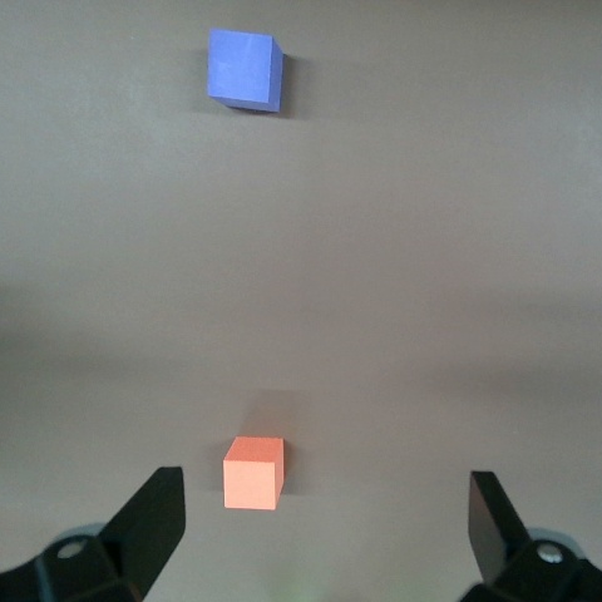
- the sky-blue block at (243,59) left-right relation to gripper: left
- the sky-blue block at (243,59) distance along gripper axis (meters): 0.328
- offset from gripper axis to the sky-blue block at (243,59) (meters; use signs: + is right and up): (-0.100, 0.255)
